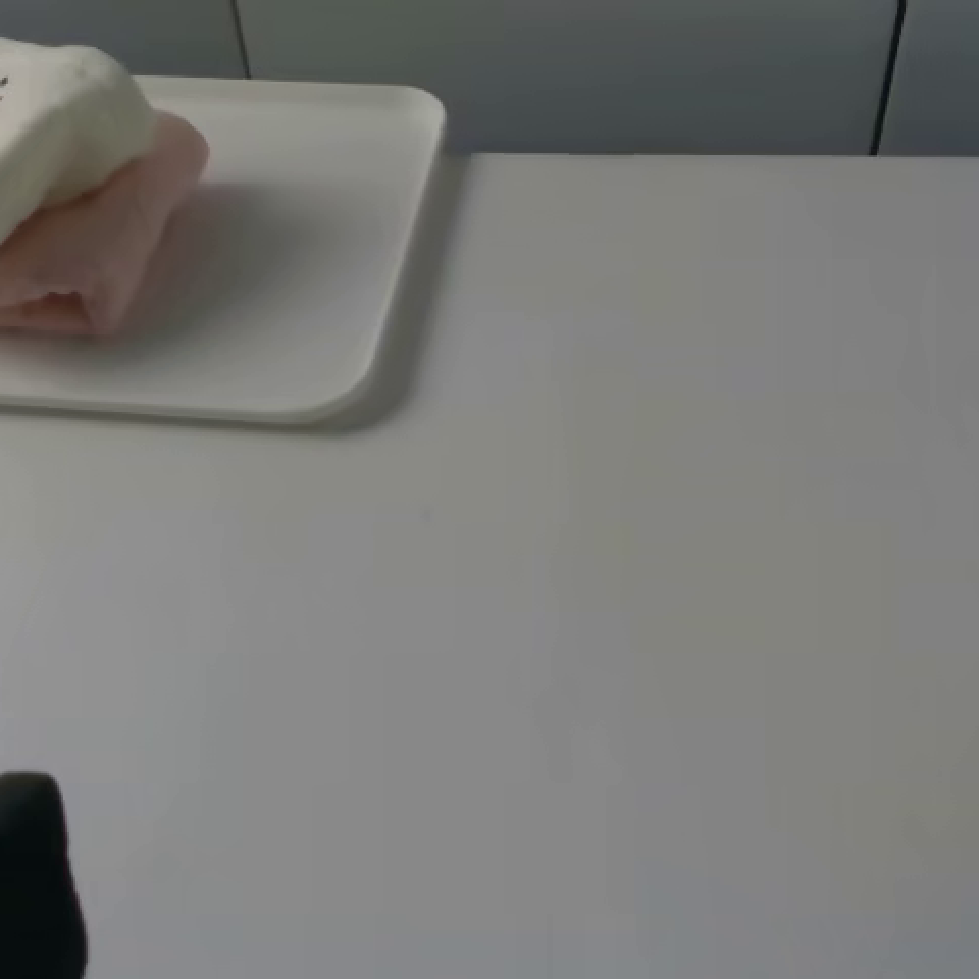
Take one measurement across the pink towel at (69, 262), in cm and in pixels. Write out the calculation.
True size ≈ 6.2 cm
Endpoints: (36, 215), (117, 330)
Size in pixels = √((117 - 36)² + (330 - 215)²) = 141 px
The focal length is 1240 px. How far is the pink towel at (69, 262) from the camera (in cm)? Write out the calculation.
Depth = focal length · true size / size in pixels = 1240 · 6.2 / 141 = 54.5 cm
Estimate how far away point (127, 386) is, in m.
0.554
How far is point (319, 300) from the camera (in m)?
0.592
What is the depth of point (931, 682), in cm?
43.8
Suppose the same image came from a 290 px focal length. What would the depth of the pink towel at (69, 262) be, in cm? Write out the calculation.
Depth = focal length · true size / size in pixels = 290 · 6.2 / 141 = 12.8 cm
